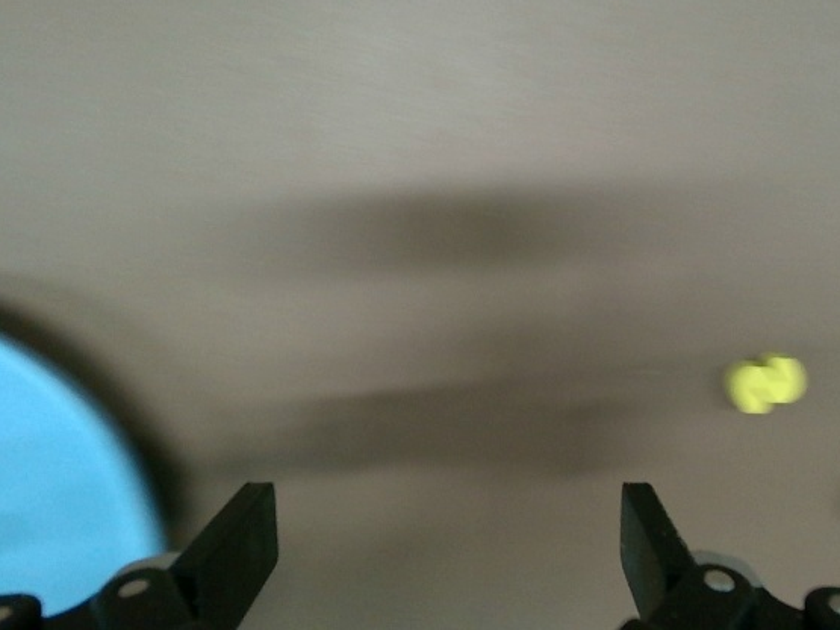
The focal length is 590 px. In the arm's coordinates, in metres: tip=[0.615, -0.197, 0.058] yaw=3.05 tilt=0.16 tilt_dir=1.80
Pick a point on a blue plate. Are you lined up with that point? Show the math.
Blue plate: at (58, 479)
Where the gripper would land: (452, 392)
Gap right in the image: about -0.146 m
Gap up in the image: about -0.021 m
Image right, in the arm's axes = (cos(yaw), sin(yaw)) = (cos(3.05), sin(3.05)) = (-0.996, 0.091)
Image up, in the arm's axes = (-sin(yaw), cos(yaw)) = (-0.091, -0.996)
Move = gap right * image right + gap up * image up = -0.146 * (-0.996, 0.091) + (-0.021) * (-0.091, -0.996) = (0.147, 0.008) m
New position = tip + move = (0.615, -0.197) + (0.147, 0.008) = (0.762, -0.189) m
Distance to move = sqrt(0.147^2 + 0.008^2) = 0.147 m
Lined up (within 0.02 m)? 0.147 >= 0.02, so no
